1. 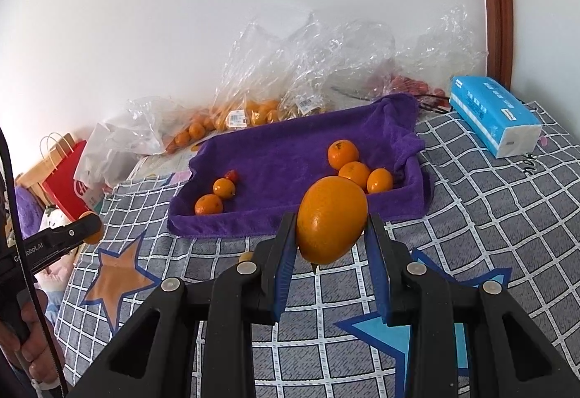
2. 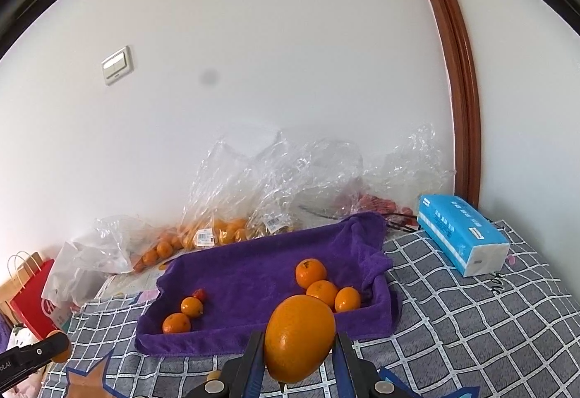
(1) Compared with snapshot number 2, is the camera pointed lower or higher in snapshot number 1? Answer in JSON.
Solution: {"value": "lower"}
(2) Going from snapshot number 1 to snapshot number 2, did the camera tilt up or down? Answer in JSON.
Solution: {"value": "up"}
